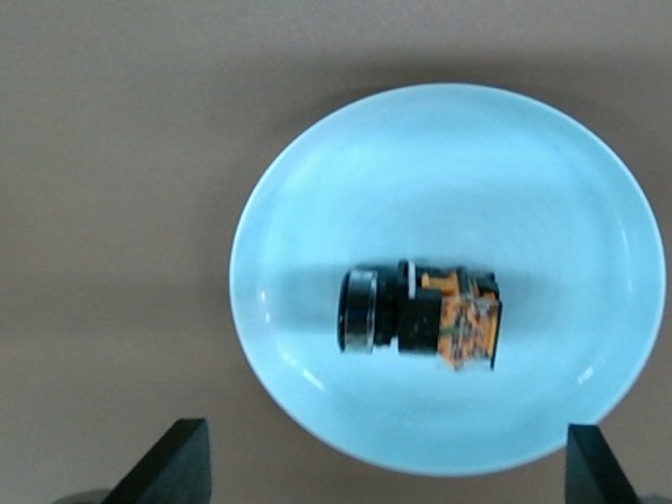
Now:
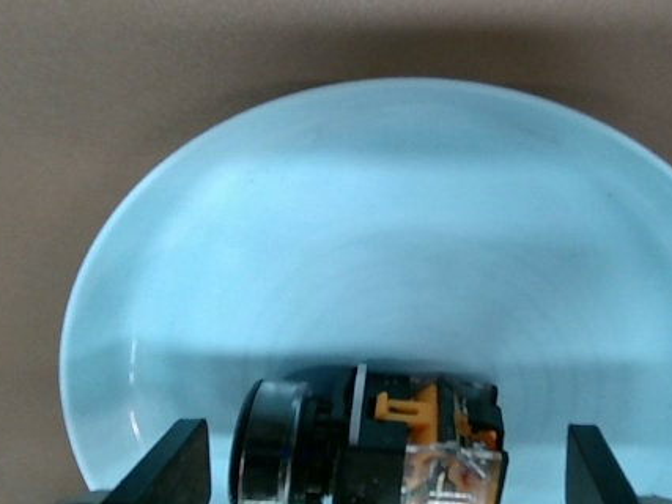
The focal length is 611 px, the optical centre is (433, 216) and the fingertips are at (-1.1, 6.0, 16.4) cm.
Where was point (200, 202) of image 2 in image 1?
[312, 162]
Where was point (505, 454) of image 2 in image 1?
[500, 302]
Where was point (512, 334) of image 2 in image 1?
[502, 239]
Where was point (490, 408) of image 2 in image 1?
[490, 283]
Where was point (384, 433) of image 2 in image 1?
[428, 293]
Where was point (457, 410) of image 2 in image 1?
[470, 283]
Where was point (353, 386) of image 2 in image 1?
[408, 268]
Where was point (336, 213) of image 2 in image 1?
[393, 167]
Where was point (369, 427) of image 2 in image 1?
[419, 291]
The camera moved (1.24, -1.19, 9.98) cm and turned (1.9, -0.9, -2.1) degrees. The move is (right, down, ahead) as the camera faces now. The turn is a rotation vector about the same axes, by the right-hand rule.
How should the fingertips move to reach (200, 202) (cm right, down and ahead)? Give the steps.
In image 1: (312, 162)
Lens distortion: small
Corrected for the turn = (312, 162) rotated by (-1.9, 0.9, 2.1) degrees = (324, 178)
Disparity in x = 324 - 200 = 124 px
Pixels from centre = 324 - 433 = -109 px
Depth = (focal length · move right - pixels from centre · move ahead) / disparity = (611 · 1.24 - (-109) · 9.98) / 124 = (757.64 - (-1087.82)) / 124 = 1845.46 / 124 = 14.9 cm
Right of the camera = (x - centre x) · depth / focal length = (200 - 433) · 14.9 / 611 = -5.7 cm
Down from the camera = (y - centre y) · depth / focal length = (202 - 216) · 14.9 / 611 = -0.3 cm
Offset = (right, down, depth) - fingertips = (-5.7, -0.3, 14.9) - (-1.1, 6.0, 16.4) = (-4.6, -6.3, -1.5) cm
Between the fingers? no
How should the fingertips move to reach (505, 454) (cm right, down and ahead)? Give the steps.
In image 1: (500, 302)
Lens distortion: small
Corrected for the turn = (500, 302) rotated by (-1.9, 0.9, 2.1) degrees = (507, 326)
Disparity in y = 326 - 454 = -128 px
Pixels from centre = 326 - 216 = 110 px
Depth = (focal length · move down - pixels from centre · move ahead) / disparity = (611 · (-1.19) - 110 · 9.98) / (-128) = (-727.09 - 1097.8) / (-128) = -1824.89 / (-128) = 14.3 cm
Right of the camera = (x - centre x) · depth / focal length = (505 - 433) · 14.3 / 611 = 1.7 cm
Down from the camera = (y - centre y) · depth / focal length = (454 - 216) · 14.3 / 611 = 5.6 cm
Offset = (right, down, depth) - fingertips = (1.7, 5.6, 14.3) - (-1.1, 6.0, 16.4) = (2.8, -0.4, -2.1) cm
Between the fingers? maybe
